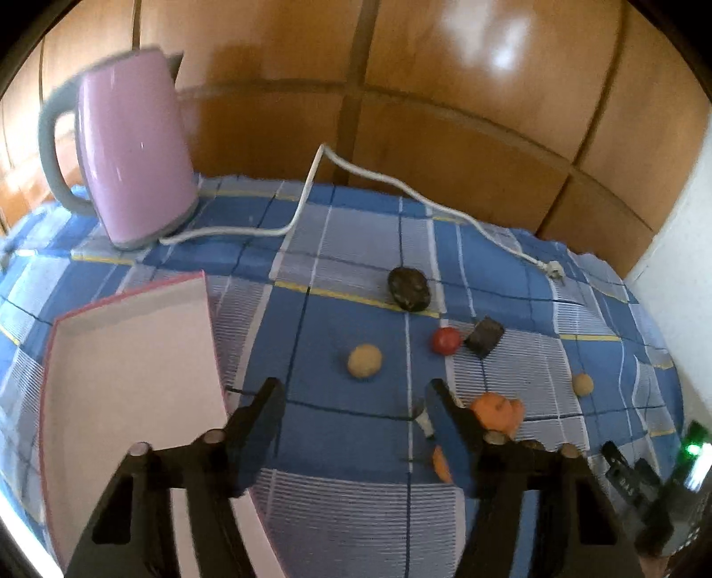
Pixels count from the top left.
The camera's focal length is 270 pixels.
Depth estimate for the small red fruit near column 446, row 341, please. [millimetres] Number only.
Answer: 228
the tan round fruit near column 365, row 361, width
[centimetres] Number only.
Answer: 3
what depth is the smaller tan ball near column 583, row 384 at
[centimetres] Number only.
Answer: 22
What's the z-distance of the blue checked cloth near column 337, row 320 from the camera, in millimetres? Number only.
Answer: 241
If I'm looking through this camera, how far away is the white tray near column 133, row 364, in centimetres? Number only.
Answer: 17
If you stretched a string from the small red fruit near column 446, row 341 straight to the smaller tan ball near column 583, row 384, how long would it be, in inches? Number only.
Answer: 7
